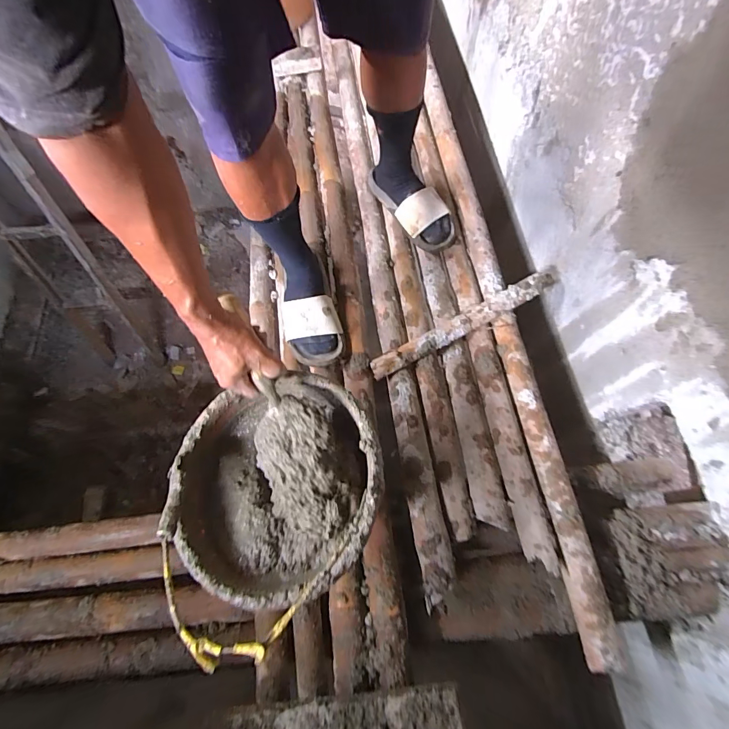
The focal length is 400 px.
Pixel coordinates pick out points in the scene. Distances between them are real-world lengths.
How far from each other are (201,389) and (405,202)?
6.973 feet

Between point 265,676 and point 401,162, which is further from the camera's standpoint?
point 401,162

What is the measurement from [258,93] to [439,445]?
577 mm

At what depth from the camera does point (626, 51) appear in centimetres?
62.1

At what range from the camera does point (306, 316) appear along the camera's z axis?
2.440ft

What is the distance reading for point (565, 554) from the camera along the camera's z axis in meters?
0.624

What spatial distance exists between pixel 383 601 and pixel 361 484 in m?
0.232

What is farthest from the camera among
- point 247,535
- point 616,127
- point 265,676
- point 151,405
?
point 151,405

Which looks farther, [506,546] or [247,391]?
[506,546]

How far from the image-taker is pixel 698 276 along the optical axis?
519 mm

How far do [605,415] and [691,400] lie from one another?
21.8cm

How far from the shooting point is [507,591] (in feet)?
2.138

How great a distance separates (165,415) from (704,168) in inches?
100.34

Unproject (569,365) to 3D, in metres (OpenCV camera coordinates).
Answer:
(0.440, 0.002, 0.852)

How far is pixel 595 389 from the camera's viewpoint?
76.7 cm

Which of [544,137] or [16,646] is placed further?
[544,137]

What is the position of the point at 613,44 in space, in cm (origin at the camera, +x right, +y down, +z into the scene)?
(40.3, -51.8, 64.4)

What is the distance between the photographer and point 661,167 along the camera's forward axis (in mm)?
557

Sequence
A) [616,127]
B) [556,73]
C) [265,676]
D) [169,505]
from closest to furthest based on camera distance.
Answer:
[169,505], [265,676], [616,127], [556,73]

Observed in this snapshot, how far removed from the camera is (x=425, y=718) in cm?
51.2

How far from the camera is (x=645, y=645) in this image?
707 millimetres

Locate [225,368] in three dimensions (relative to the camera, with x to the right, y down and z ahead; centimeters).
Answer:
(-16.0, 0.5, 45.8)

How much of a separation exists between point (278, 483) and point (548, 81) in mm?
952
